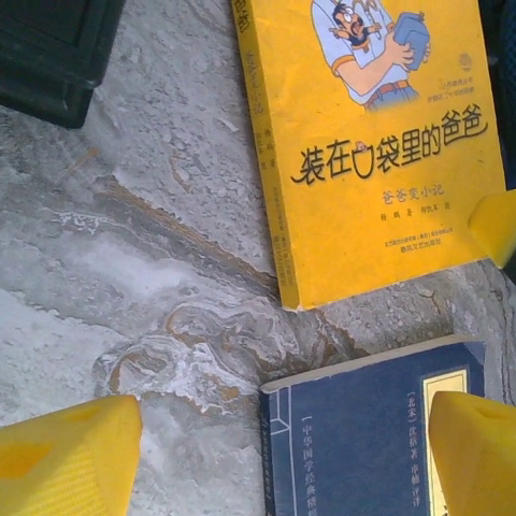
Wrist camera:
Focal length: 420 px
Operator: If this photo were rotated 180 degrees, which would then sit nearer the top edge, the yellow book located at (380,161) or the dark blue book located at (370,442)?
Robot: the dark blue book
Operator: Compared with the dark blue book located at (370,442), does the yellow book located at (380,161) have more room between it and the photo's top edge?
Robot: no
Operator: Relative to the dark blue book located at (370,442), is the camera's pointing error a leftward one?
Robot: yes
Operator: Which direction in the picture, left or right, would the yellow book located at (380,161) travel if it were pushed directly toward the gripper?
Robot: left
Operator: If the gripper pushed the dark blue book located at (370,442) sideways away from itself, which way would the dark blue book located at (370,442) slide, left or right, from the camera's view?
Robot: right
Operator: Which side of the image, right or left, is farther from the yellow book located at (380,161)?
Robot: left
